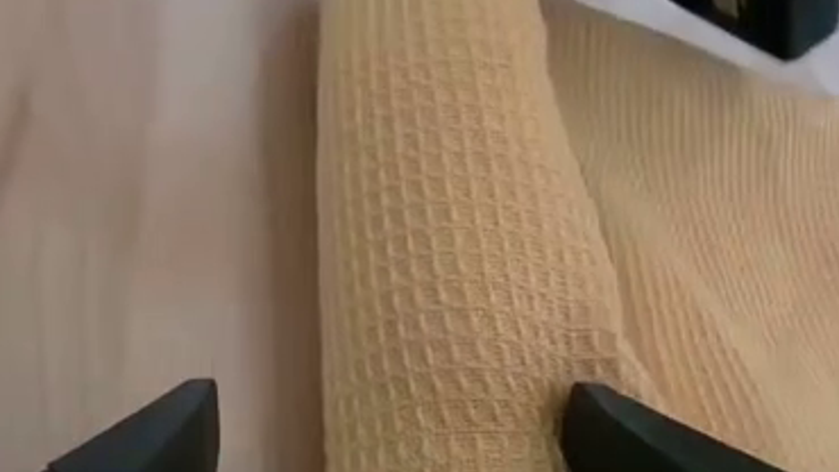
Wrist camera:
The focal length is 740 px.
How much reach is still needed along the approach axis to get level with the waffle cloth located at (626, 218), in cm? 9.3 cm.
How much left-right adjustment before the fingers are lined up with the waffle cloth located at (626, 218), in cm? Right: 6.9 cm.
